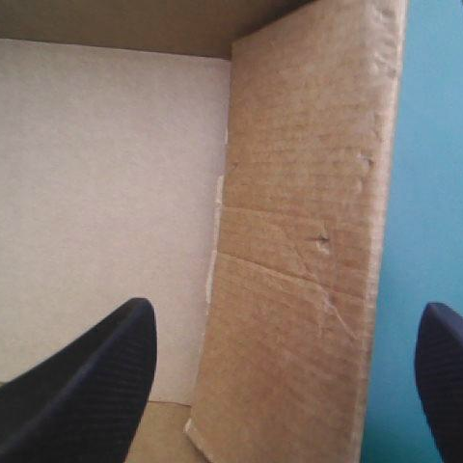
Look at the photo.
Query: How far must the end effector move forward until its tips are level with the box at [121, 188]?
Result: 5.3 inches
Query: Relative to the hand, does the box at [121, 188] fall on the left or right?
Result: left
